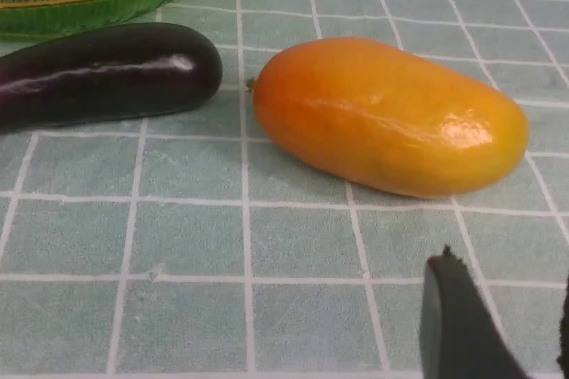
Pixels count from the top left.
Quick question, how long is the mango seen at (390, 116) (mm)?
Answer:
Roughly 117 mm at its longest.
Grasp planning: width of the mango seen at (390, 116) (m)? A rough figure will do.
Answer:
roughly 0.06 m
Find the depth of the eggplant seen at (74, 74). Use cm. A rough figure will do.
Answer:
29 cm or so.
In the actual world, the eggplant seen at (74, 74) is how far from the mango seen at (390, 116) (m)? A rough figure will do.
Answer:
Roughly 0.14 m in a straight line.
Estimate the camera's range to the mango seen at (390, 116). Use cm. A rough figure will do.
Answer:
26 cm or so.
